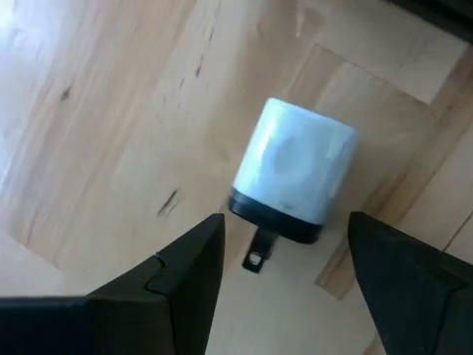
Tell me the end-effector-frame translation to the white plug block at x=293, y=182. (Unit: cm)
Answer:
You'd move 0.2 centimetres to the left, 2.2 centimetres up and 1.3 centimetres back.
